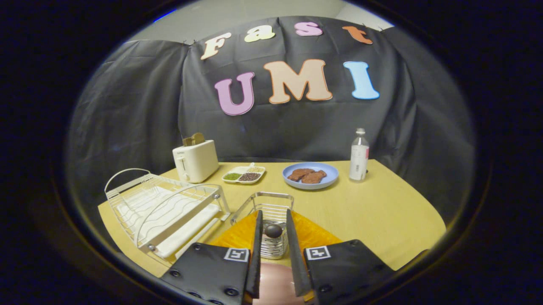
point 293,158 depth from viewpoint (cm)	86
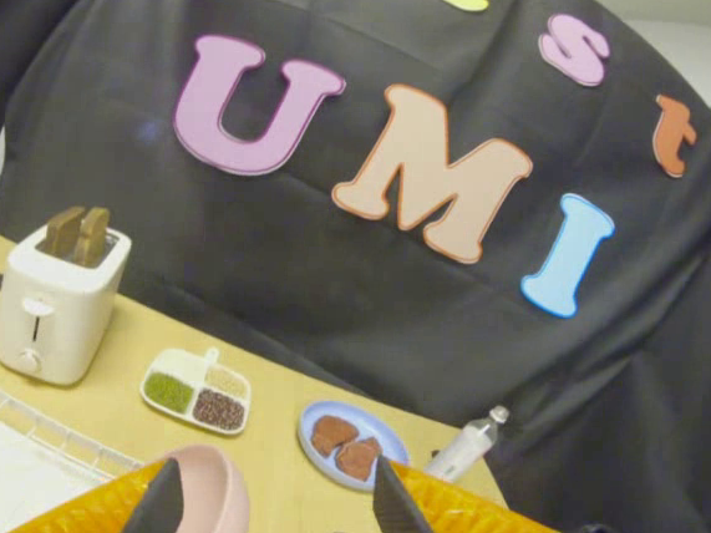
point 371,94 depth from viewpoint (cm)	79
